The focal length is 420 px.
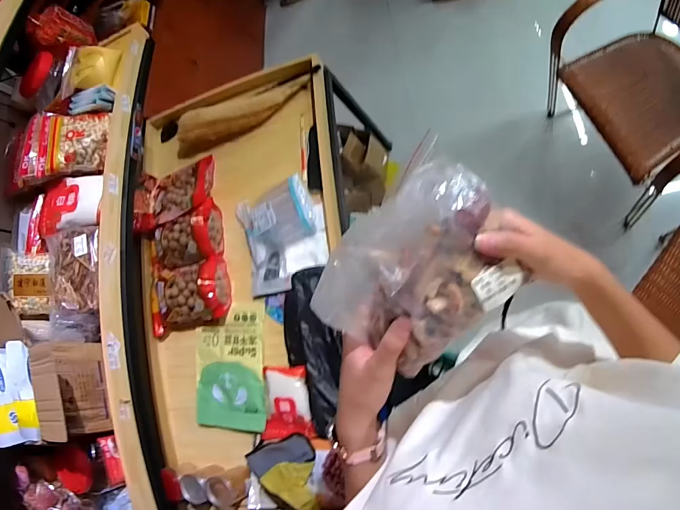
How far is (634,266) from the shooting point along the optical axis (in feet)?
3.770

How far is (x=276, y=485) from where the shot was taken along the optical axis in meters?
0.836

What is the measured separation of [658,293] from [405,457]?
855 mm

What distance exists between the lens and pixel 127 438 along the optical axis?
2.115 ft

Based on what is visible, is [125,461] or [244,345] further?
[244,345]

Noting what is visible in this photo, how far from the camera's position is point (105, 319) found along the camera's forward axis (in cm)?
67.8

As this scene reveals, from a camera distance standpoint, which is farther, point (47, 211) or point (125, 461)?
point (47, 211)

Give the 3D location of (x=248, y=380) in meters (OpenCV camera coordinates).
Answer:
(-0.241, 0.312, 1.005)

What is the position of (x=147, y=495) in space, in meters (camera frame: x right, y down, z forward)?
(-0.389, 0.441, 0.629)

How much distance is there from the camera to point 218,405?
3.383ft

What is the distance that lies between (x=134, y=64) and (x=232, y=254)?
0.563 metres

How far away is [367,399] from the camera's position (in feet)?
1.143

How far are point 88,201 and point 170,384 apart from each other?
23.52 inches

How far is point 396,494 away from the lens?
289 millimetres

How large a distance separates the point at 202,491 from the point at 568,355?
92.6 centimetres

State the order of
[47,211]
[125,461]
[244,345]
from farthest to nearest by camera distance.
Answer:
[244,345], [47,211], [125,461]

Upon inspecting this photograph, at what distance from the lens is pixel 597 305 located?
0.322 meters

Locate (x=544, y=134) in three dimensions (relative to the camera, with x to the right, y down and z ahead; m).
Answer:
(0.741, -0.456, 1.357)

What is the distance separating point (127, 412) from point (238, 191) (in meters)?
0.687

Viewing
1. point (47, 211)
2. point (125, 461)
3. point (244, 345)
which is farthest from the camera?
point (244, 345)

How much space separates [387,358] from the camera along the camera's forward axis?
1.090 ft

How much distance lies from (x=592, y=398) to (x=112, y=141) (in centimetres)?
91.9
